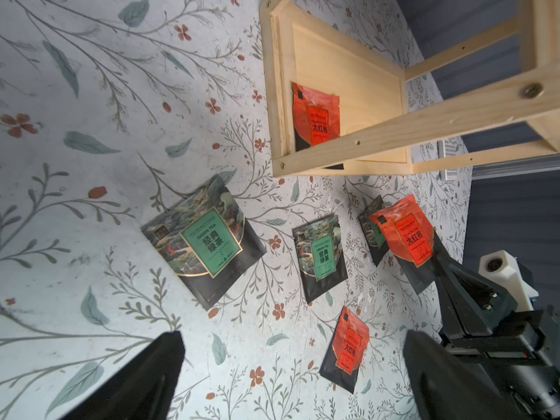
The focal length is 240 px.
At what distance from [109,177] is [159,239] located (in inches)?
2.23

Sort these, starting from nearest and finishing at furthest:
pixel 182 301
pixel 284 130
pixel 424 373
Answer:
pixel 424 373 < pixel 182 301 < pixel 284 130

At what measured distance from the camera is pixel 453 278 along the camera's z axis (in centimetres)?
23.8

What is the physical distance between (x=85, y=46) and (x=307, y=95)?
19.8cm

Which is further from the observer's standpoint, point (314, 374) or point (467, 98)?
point (314, 374)

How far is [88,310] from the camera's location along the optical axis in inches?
6.78

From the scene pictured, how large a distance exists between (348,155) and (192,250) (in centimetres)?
15.3

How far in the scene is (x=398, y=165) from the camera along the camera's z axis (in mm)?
396

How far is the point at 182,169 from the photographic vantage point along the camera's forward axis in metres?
0.214

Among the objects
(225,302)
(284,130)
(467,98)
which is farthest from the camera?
(284,130)

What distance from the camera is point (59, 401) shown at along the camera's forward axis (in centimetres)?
16.2

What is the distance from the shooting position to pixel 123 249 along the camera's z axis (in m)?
0.186

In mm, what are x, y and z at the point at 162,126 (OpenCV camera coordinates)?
(-99, -67, 205)

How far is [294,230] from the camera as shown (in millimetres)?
286

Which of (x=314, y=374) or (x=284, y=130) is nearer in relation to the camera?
(x=284, y=130)

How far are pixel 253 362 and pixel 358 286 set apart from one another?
0.620 feet

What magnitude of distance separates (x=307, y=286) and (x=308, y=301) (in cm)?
1.8

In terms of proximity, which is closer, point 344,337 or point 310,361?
point 310,361

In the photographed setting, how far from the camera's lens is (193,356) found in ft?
0.699

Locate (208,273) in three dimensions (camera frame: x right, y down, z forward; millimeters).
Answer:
(-65, 55, 219)

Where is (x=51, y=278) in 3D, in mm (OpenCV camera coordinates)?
(-150, 43, 162)

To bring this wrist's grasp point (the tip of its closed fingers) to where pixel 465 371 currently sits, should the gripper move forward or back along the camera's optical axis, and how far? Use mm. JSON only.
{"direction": "back", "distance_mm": 28}

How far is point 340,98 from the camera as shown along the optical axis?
31.3 centimetres

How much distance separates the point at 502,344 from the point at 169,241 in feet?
1.002

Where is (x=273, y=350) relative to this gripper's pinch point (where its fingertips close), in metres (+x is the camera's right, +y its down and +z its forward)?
(-0.011, 0.096, 0.168)

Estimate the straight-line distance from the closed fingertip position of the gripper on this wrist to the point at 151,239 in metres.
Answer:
0.150

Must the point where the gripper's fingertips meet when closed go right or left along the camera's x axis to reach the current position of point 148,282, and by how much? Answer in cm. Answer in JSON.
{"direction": "left", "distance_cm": 11.0}
